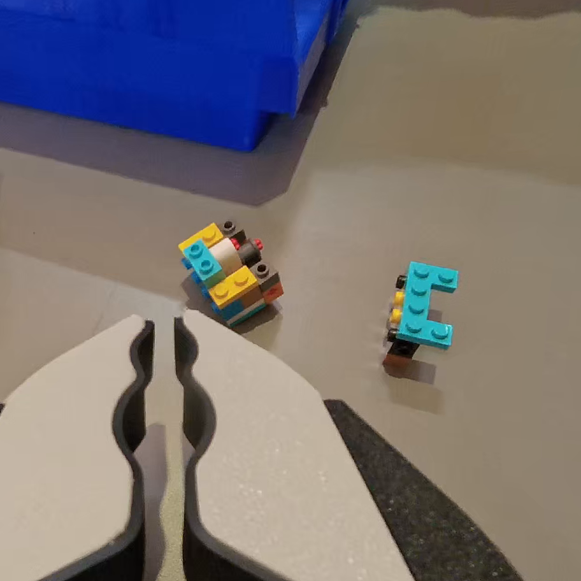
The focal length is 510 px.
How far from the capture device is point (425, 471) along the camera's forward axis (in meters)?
0.171

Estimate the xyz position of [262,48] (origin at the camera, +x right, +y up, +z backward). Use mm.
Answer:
(-15, 89, -209)

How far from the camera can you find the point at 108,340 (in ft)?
0.350

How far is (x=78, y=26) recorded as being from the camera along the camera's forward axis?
215mm

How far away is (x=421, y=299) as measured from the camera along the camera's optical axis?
191 millimetres

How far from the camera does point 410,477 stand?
0.083 metres

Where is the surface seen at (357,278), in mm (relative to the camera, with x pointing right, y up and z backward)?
(23, 3, -218)

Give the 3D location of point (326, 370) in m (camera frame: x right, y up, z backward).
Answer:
(0.010, -0.030, -0.190)

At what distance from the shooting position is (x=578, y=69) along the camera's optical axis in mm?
319

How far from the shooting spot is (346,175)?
254 millimetres

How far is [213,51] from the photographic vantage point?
21.3 cm

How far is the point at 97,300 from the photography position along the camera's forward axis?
0.640 ft
